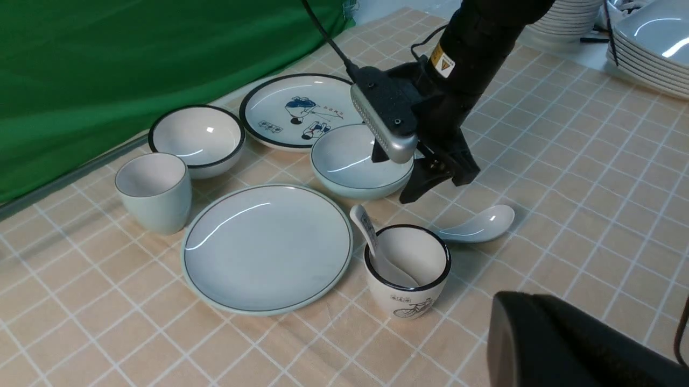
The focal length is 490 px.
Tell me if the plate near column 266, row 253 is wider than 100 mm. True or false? True
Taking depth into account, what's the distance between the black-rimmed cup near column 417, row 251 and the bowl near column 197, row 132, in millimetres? 333
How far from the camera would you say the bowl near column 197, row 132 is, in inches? 24.6
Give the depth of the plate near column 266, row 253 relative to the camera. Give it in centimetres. 52.5
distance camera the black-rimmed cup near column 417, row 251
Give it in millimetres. 470
